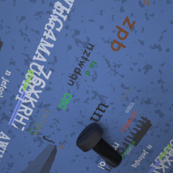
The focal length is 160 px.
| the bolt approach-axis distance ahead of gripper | 8.3 centimeters |
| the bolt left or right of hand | left |
